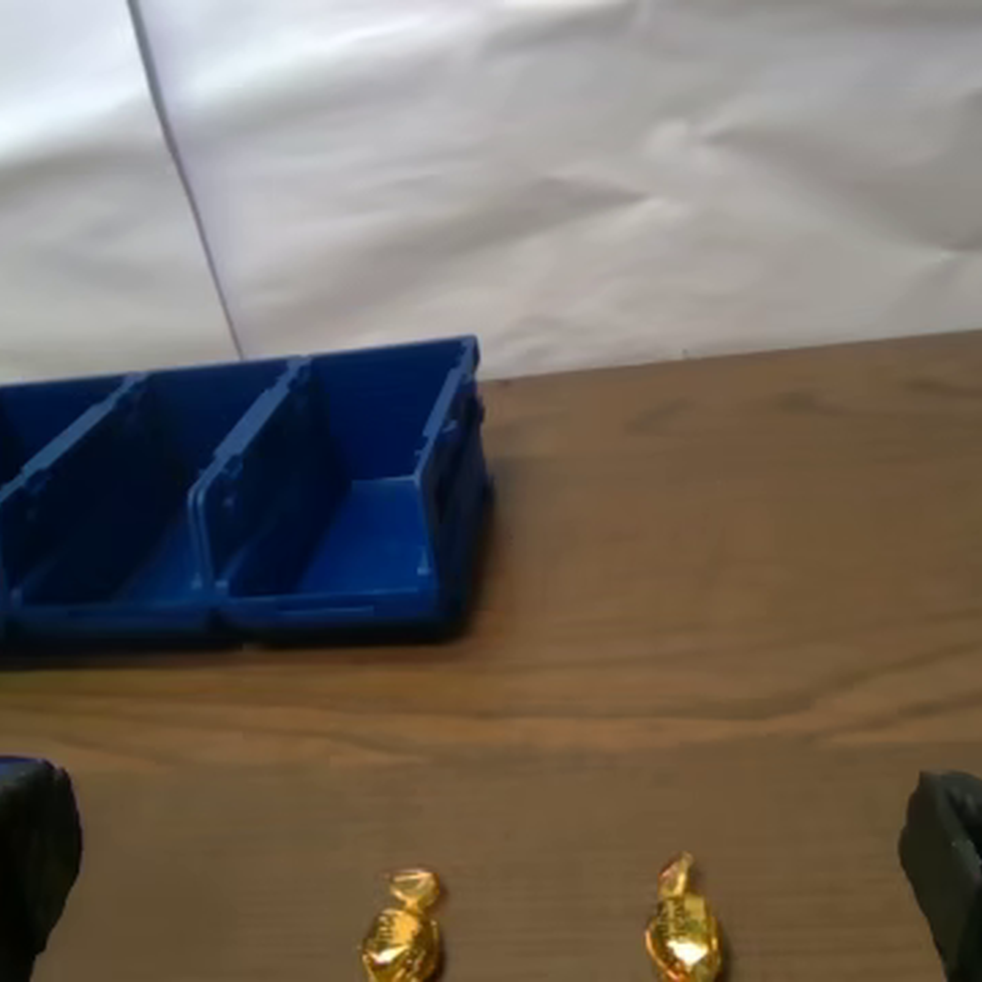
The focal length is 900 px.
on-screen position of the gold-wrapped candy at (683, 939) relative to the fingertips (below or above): Below.
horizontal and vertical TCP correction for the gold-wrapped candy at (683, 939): Right by 4.8 cm, down by 14.5 cm.
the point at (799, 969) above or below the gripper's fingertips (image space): Below.
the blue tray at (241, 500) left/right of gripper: Left.
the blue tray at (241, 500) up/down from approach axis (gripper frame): Down by 11.2 cm.
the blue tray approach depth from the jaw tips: 27.0 cm.
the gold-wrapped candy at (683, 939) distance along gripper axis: 8.3 cm.
